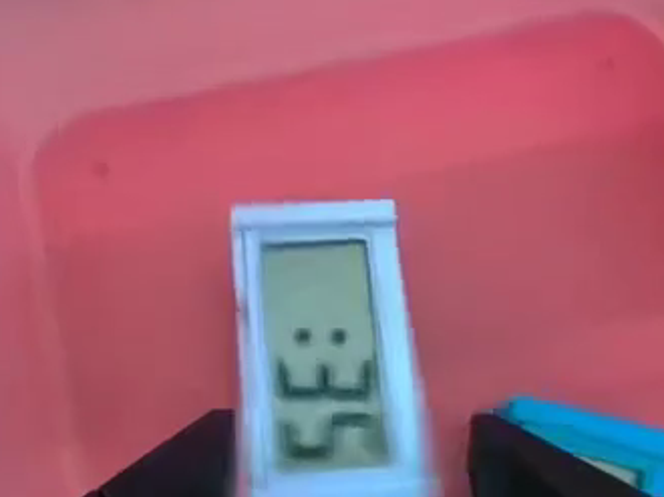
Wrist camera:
The object referred to as the small screen is roughly 4.4 cm long.
Width-wise, the small screen comes in at 2.1 cm.
The distance from the teal flat block located at (630, 441) to the small screen located at (324, 351) is 6.1 cm.
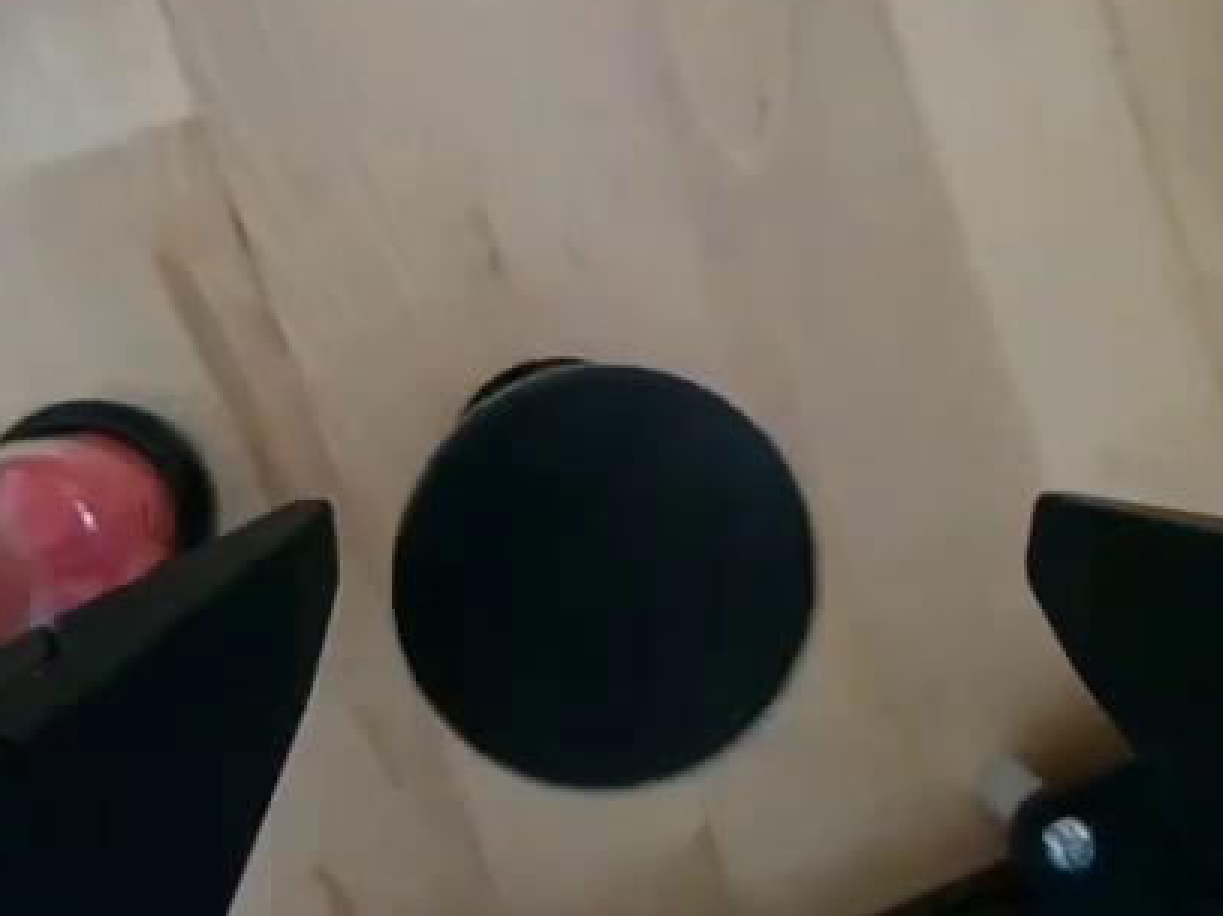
Width-wise, the upright black cylinder located at (606, 577) comes in at 4.2 cm.
The distance from the red-topped cylinder located at (67, 516) to the upright black cylinder located at (606, 577) is 10.3 cm.
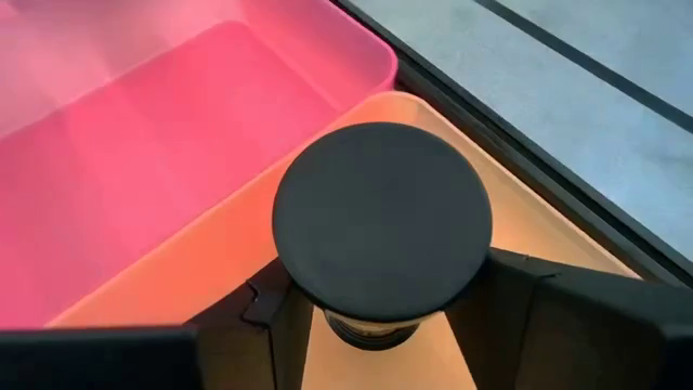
Width-wise, the black round cylinder comes in at 4.6 cm.
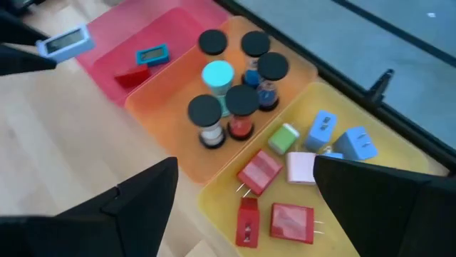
Width-wise, the green cube located at (283, 137) comes in at 3.1 cm.
